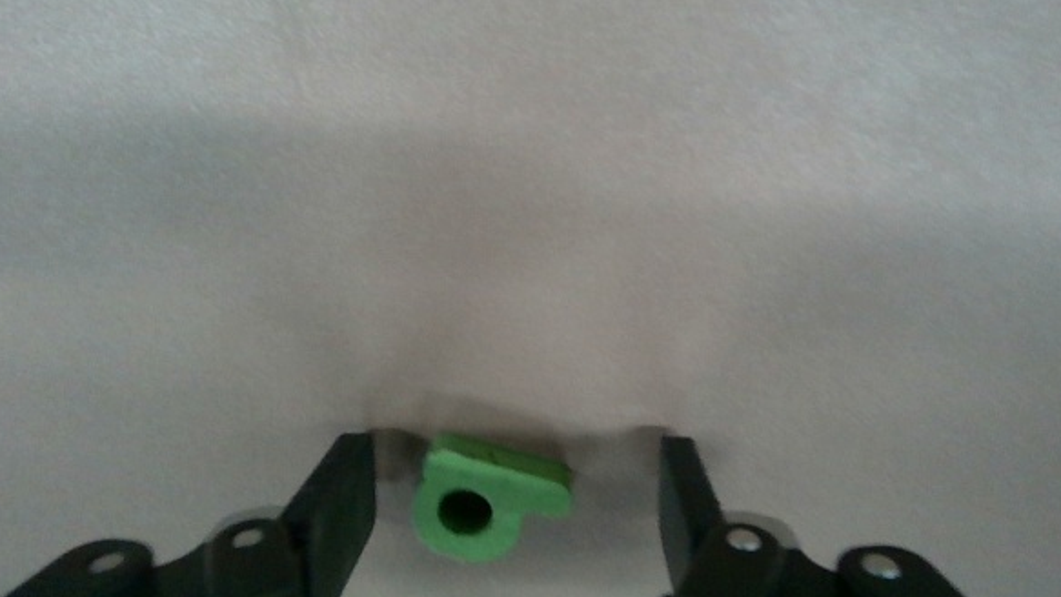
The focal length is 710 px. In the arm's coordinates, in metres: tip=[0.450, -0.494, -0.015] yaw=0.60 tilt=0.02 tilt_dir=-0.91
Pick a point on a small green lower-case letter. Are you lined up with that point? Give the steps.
Small green lower-case letter: pixel (488, 497)
Going straight down, the gripper lands at: (514, 492)
Gap right in the picture: about -0.004 m
Gap up in the picture: about 0.006 m
Picture right, in the arm's axes = (cos(yaw), sin(yaw)) = (cos(0.60), sin(0.60)) = (0.825, 0.565)
Picture up, in the arm's axes = (-sin(yaw), cos(yaw)) = (-0.565, 0.825)
Move = gap right * picture right + gap up * picture up = -0.004 * (0.825, 0.565) + 0.006 * (-0.565, 0.825) = (-0.007, 0.003) m
New position = tip + move = (0.450, -0.494) + (-0.007, 0.003) = (0.443, -0.491) m
Length of the move = sqrt((-0.007)^2 + 0.003^2) = 0.008 m
Lined up (within 0.02 m)? 0.008 < 0.02, so yes
